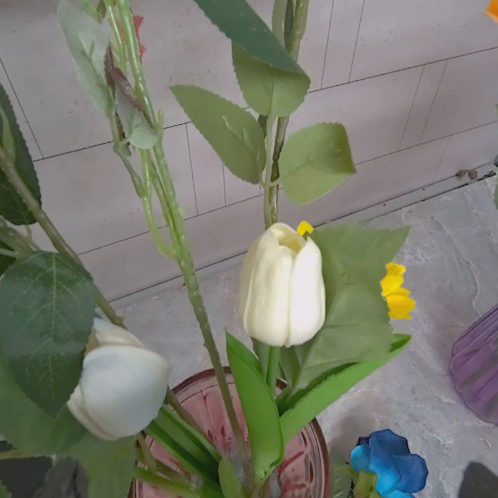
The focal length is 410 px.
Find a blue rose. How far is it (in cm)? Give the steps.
Pixel: (384, 456)
Endpoints: (376, 490), (418, 455)
Apparent span = √((418 - 376)² + (490 - 455)²) = 55 px
Physical span ≈ 4.5 cm
Distance from the camera = focal length · physical span / apparent span = 410 · 4.5 / 55 = 33.5 cm
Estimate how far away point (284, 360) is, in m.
0.20
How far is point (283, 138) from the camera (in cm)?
19.1
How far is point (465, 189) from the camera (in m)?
0.65
